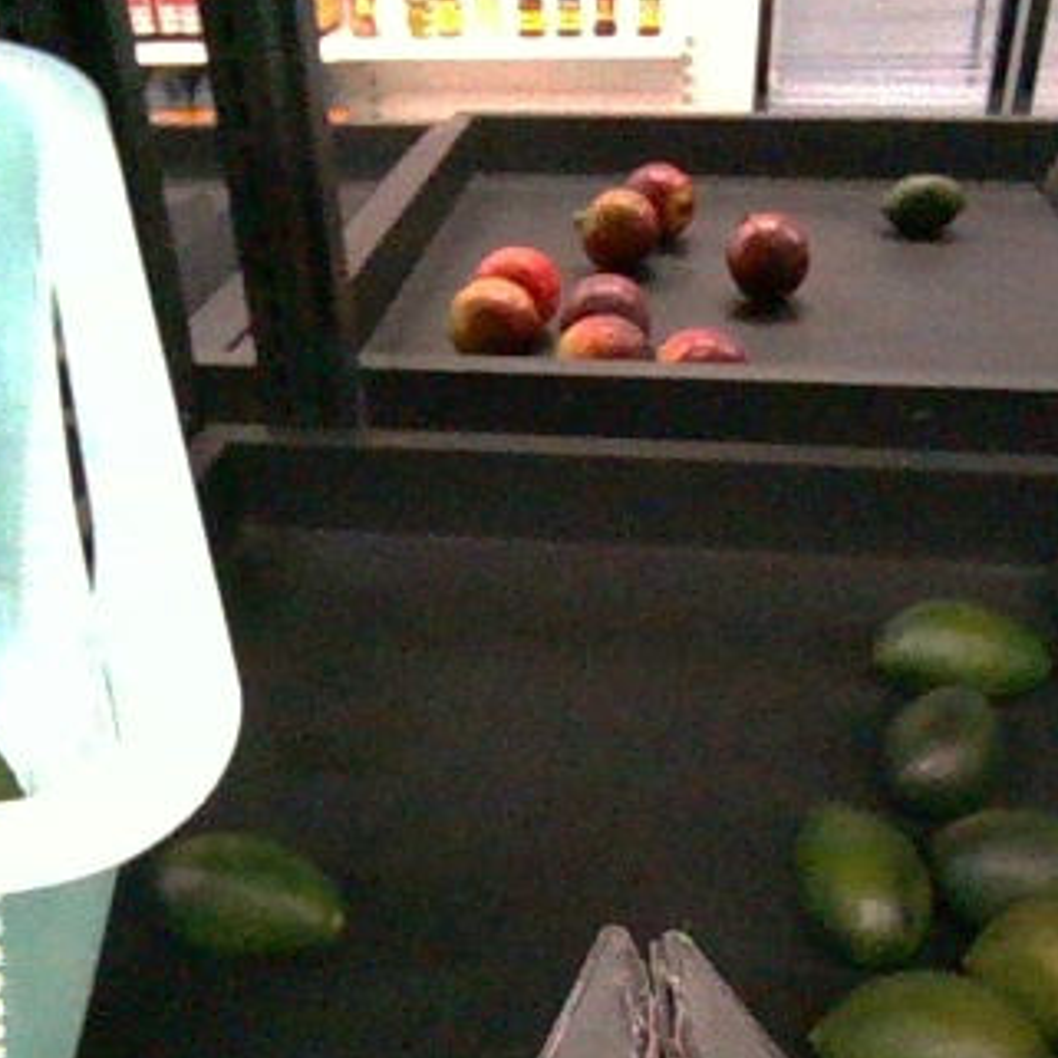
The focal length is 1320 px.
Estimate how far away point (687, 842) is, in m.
0.67
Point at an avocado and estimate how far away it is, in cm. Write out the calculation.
Pixel: (868, 891)
Edges: (810, 909), (919, 854)
Span in pixels = √((919 - 810)² + (909 - 854)²) = 122 px
Physical span ≈ 5.8 cm
Depth = focal length × physical span / span in pixels = 1320 × 5.8 / 122 = 62.8 cm
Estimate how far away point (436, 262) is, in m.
1.36
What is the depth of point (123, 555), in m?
0.26
